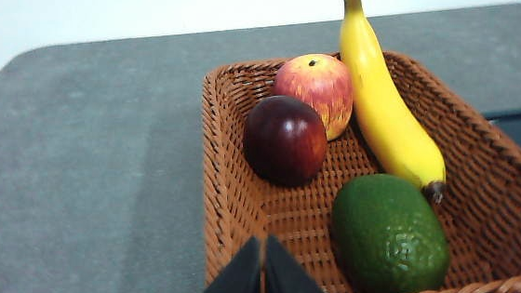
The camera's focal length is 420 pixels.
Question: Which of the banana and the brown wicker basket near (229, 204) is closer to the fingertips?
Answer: The brown wicker basket

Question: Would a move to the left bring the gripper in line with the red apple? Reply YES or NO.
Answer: NO

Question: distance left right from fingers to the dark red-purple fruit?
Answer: Right 1.4cm

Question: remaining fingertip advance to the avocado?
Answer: 8.2cm

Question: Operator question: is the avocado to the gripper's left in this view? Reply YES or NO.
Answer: NO

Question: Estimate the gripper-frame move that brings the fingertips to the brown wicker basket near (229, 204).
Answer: Left 2.0cm, down 4.2cm, forward 10.6cm

